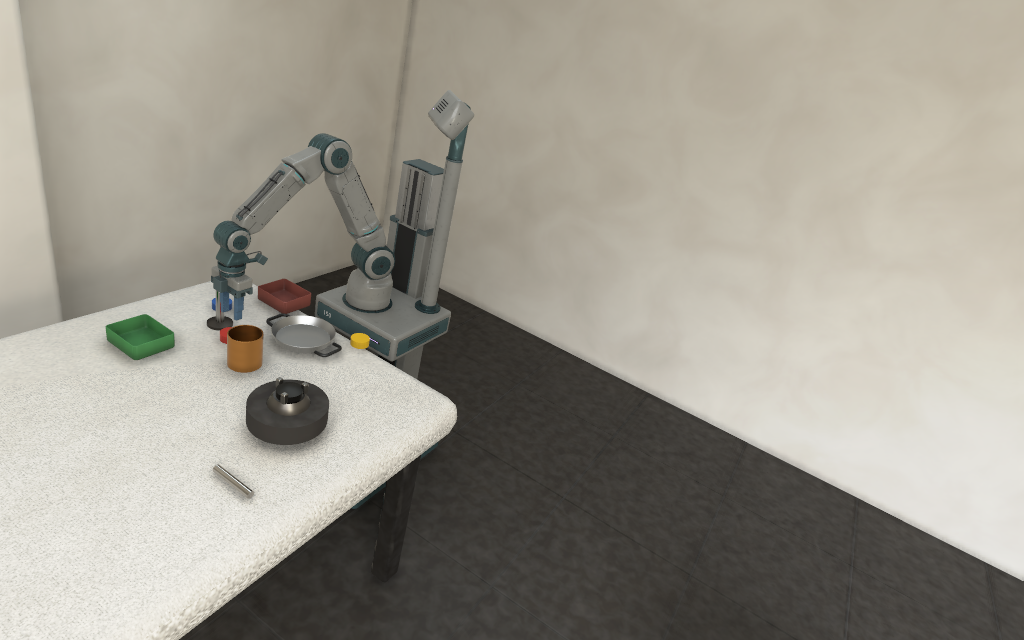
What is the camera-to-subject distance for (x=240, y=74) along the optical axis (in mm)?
2651

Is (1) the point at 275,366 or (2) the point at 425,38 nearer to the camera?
(1) the point at 275,366

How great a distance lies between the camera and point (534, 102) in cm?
314.6

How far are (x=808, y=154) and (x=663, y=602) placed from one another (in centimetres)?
191.0

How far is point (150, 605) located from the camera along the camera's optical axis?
39.91 inches

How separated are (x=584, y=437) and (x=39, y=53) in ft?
8.331

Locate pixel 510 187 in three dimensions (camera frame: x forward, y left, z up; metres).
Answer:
(3.373, 0.008, 0.742)

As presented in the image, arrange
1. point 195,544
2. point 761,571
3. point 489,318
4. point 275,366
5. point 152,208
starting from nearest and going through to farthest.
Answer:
1. point 195,544
2. point 275,366
3. point 761,571
4. point 152,208
5. point 489,318

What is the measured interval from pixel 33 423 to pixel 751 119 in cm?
271.6

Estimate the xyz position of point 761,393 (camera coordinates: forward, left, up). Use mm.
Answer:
(2998, -1242, -366)

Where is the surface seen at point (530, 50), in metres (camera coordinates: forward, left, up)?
(3.071, -0.094, 1.374)

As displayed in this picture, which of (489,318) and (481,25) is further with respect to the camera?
(489,318)

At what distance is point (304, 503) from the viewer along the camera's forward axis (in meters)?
1.272

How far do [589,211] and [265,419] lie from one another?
7.240ft

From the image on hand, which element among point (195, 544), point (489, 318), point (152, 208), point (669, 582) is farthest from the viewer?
point (489, 318)

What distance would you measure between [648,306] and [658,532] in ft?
3.934

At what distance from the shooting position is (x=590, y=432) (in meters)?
2.885

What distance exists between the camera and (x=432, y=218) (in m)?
2.031

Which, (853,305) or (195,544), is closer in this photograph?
(195,544)

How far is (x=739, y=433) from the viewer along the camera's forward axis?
312.2 centimetres

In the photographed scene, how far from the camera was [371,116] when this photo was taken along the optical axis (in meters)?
3.441

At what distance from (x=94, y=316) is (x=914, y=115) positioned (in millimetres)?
2915

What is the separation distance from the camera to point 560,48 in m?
2.989
